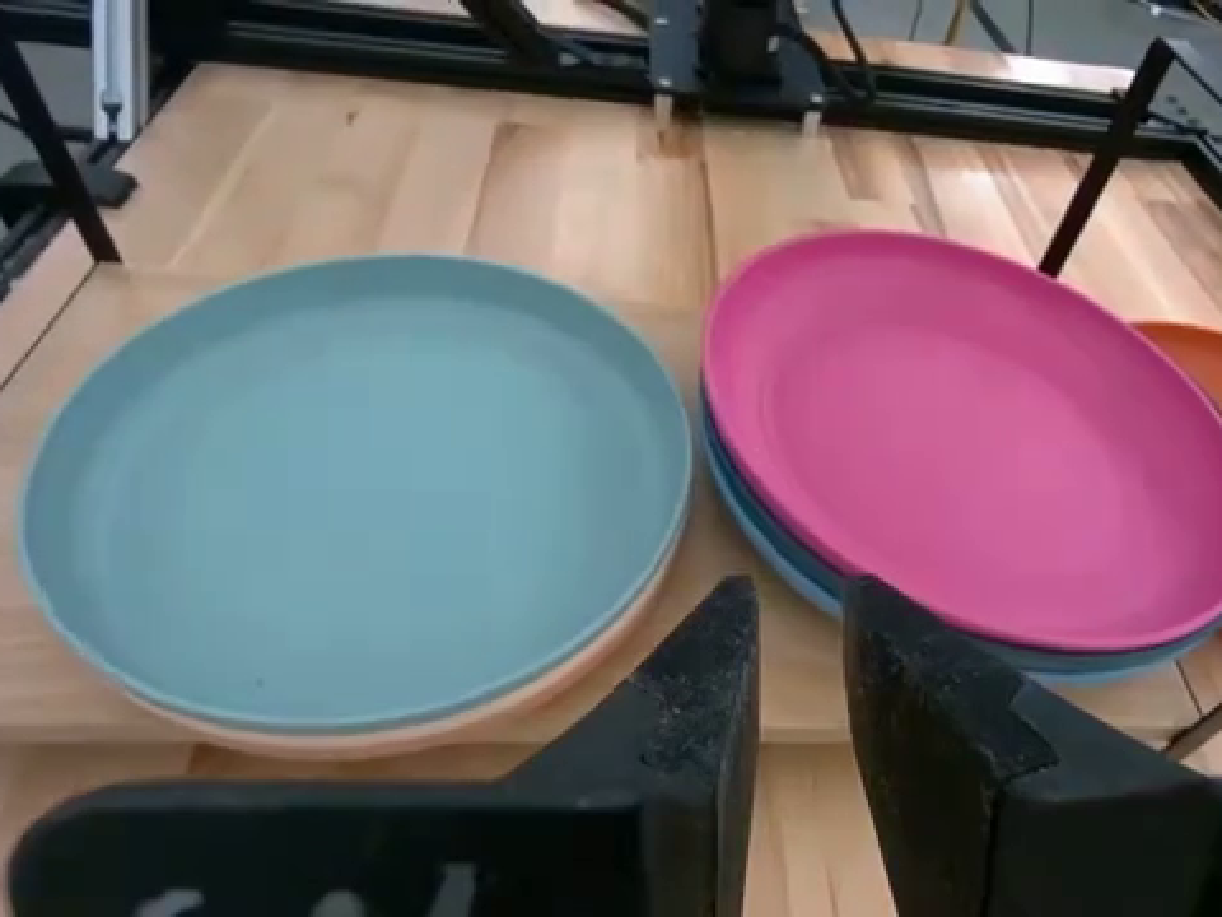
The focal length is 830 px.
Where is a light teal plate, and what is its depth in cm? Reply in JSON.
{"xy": [360, 485], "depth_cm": 27.1}
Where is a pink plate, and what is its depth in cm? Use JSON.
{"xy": [976, 441], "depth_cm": 31.9}
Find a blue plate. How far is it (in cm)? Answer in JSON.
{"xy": [813, 576], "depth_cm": 25.1}
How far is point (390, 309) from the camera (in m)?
0.315
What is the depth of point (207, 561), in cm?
24.2
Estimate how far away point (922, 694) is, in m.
0.072
